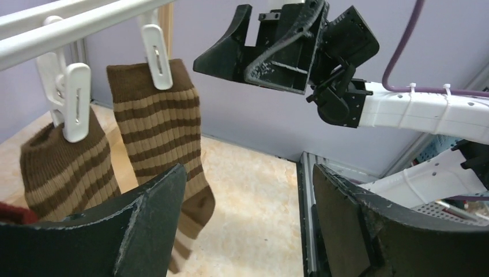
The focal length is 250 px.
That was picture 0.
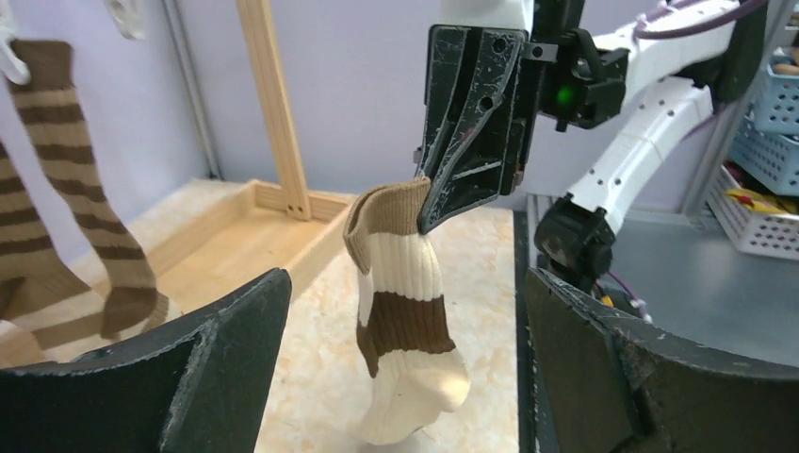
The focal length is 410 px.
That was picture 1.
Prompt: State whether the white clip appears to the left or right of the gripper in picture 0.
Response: left

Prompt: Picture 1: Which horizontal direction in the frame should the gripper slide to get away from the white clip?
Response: right

